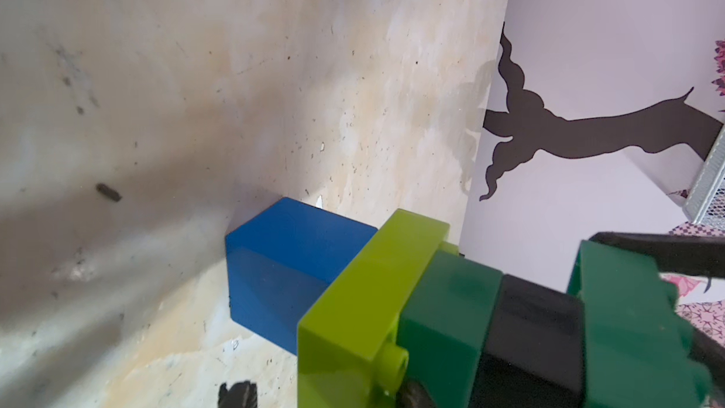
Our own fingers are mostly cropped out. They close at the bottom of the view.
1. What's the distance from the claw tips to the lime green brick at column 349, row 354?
Estimated at 0.020 m.
